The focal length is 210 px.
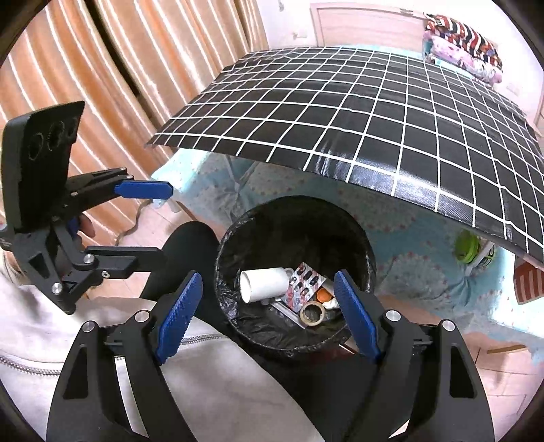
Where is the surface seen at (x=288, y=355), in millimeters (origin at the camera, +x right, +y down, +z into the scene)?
(21, 169, 226)

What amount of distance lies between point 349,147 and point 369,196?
288mm

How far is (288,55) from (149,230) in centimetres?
130.9

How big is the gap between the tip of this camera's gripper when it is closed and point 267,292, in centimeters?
24.9

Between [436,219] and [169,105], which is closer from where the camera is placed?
[436,219]

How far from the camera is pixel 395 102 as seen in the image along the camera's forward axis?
0.239m

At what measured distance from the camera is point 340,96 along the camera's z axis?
0.896 ft

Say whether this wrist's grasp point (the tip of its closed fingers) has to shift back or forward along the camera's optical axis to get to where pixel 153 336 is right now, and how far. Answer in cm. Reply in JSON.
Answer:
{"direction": "back", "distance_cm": 6.6}

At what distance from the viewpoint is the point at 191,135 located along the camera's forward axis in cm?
31.9

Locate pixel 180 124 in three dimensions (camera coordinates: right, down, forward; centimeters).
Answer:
(-18.6, -20.0, 36.4)

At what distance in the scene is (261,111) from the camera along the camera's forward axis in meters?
0.298

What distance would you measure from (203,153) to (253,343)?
68.8cm

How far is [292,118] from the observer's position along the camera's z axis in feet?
0.874

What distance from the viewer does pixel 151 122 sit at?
1.123m

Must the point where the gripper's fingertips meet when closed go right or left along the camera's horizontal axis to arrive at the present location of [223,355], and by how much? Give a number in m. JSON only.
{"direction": "left", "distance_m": 0.050}

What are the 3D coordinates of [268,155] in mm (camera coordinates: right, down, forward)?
(-4, -80, 241)

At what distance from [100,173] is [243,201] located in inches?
17.22

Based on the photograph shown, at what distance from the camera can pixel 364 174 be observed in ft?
0.629

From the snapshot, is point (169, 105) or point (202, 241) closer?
point (202, 241)

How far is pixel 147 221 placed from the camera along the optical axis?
4.291 ft

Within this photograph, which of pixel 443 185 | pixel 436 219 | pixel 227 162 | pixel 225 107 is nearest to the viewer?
pixel 443 185

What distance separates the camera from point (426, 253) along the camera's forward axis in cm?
36.1

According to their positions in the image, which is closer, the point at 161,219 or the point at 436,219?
the point at 436,219

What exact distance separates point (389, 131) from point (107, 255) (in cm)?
29.9

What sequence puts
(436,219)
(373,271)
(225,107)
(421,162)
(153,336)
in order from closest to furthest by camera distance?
1. (153,336)
2. (421,162)
3. (373,271)
4. (225,107)
5. (436,219)

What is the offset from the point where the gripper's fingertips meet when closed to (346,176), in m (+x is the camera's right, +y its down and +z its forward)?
(0.074, -0.082, 0.068)

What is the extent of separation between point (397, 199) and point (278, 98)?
0.255 meters
